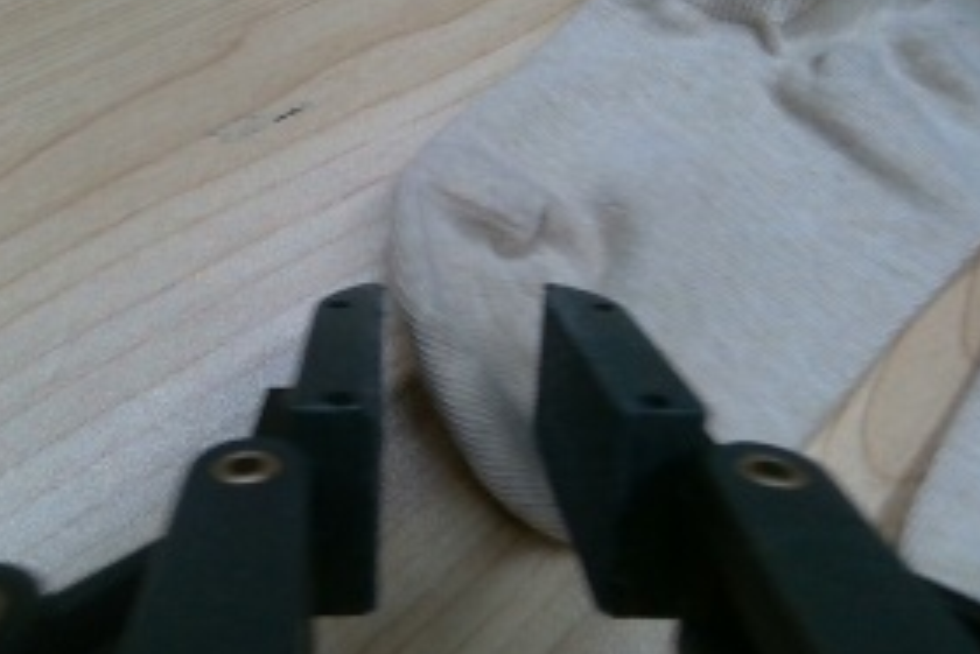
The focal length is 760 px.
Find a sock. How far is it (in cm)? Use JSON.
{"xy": [736, 162], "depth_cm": 12.6}
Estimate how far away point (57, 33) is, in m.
0.148
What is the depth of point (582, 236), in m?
0.114
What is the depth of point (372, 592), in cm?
7.9
